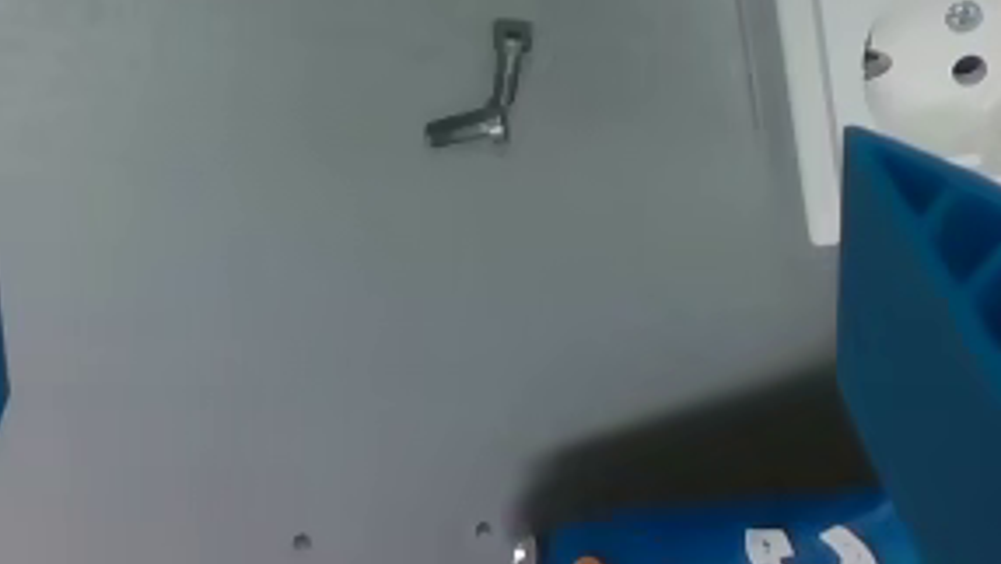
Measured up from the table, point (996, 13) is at 38 mm.
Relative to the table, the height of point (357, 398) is 0 mm.
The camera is 352 mm above the table.
